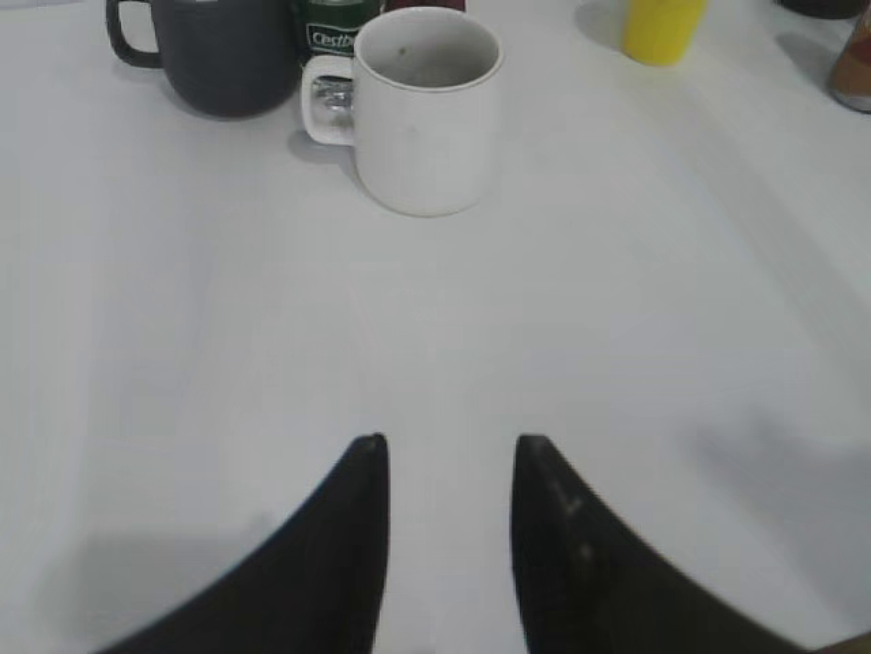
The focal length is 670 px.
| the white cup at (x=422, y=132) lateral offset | 1.1 cm to the left |
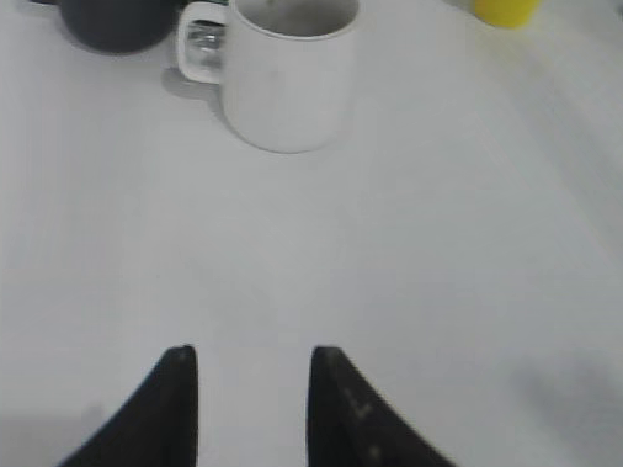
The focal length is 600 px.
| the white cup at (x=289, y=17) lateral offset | 3.0 cm to the right |
